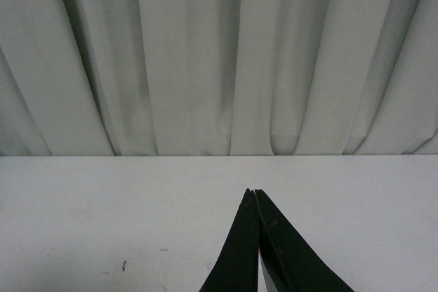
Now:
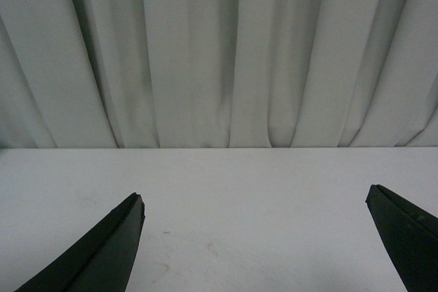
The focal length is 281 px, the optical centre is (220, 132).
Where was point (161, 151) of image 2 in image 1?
[160, 159]
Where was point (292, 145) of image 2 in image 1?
[295, 153]
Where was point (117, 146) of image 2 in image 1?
[114, 154]
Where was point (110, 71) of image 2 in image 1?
[105, 77]
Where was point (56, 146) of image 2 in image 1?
[51, 154]
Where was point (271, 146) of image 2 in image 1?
[274, 154]
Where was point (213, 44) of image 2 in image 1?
[213, 49]
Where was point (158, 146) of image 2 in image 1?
[157, 154]
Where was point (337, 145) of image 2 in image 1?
[342, 153]
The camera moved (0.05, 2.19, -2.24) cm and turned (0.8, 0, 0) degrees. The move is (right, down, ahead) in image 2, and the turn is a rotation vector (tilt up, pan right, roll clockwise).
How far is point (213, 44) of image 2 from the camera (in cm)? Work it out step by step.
Same point in image 1: (213, 49)
Lens distortion: small
With the camera's turn undone = (213, 49) rotated by (-0.8, 0, 0) degrees = (213, 53)
Shift in y = 53 − 44 = 9 px, too small to triangulate
Estimated depth ≈ 45.3 cm
